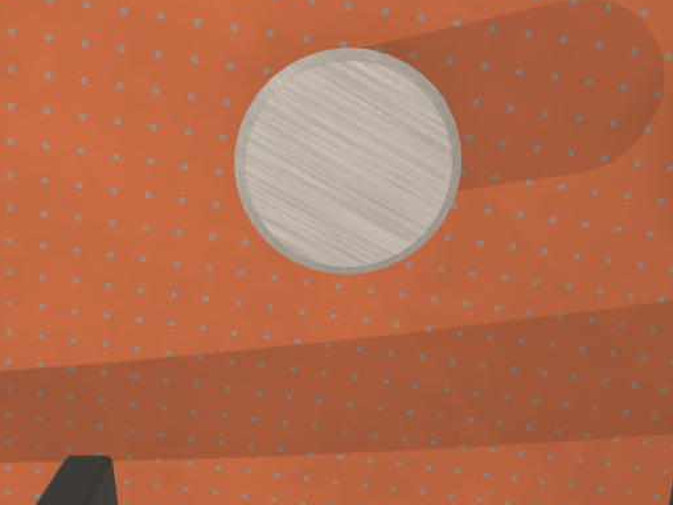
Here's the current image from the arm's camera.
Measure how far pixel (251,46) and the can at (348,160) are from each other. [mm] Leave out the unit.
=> 123
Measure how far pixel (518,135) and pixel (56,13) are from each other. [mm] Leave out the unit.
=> 230
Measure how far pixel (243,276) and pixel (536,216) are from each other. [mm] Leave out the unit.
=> 155
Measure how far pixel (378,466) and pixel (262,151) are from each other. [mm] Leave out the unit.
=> 232
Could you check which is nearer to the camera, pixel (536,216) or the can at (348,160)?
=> can at (348,160)
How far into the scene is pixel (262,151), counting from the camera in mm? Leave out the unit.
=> 188
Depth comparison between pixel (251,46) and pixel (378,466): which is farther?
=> pixel (378,466)
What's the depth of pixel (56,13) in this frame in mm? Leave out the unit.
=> 274
